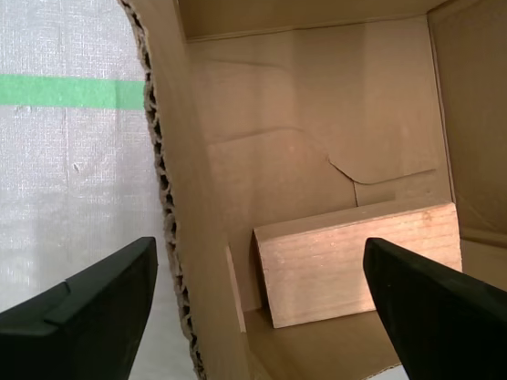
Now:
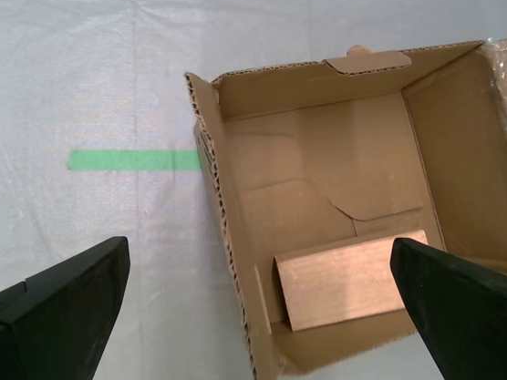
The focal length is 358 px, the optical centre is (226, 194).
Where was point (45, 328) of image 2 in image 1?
on the gripper
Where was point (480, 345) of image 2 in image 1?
on the gripper
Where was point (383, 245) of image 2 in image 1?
[398, 221]
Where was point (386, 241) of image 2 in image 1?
[402, 215]
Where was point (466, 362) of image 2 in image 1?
on the gripper
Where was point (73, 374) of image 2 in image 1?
on the gripper
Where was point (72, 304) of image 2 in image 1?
on the gripper
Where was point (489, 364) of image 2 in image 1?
on the gripper
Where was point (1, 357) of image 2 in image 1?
on the gripper
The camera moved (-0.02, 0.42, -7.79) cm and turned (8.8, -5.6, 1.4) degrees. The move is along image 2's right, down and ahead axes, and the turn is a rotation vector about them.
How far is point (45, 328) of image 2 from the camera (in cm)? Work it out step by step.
In image 1: it moves with the camera, so can't triangulate
Estimated depth ≈ 6.3 cm
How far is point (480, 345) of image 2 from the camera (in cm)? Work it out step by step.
In image 1: it moves with the camera, so can't triangulate
Estimated depth ≈ 7.3 cm
